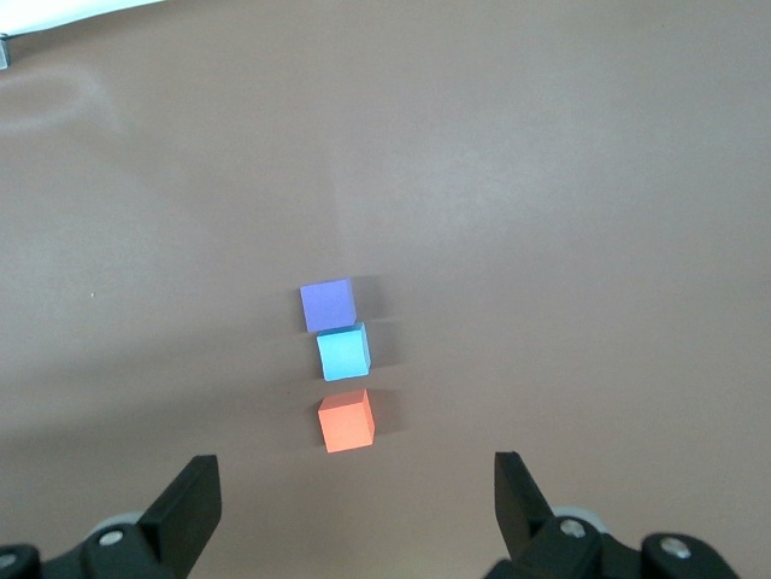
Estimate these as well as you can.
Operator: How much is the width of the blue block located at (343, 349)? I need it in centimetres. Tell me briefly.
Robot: The blue block located at (343, 349): about 6.2 centimeters.
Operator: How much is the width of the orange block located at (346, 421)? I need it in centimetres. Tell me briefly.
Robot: The orange block located at (346, 421): about 6.8 centimeters.
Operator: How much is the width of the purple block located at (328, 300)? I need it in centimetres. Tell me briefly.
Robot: The purple block located at (328, 300): about 6.6 centimeters.
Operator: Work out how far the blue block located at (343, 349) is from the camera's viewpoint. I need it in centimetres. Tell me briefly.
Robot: About 61.1 centimeters.
